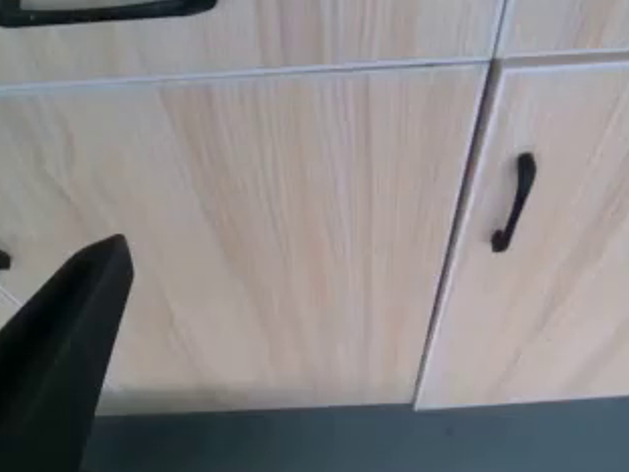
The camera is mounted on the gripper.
farther of pixel (462, 410) and pixel (601, 95)	pixel (462, 410)
depth of pixel (166, 174) (centimetres)	50.4
pixel (285, 434) depth from viewpoint (centimetres)	107.7
straight-line distance pixel (166, 174) to pixel (152, 21) (centimetres)	14.8
pixel (152, 21) distance from lens (centimetres)	37.8
d(pixel (359, 150), pixel (601, 95)) (centimetres)	17.4
pixel (67, 208) depth value (centimetres)	53.9
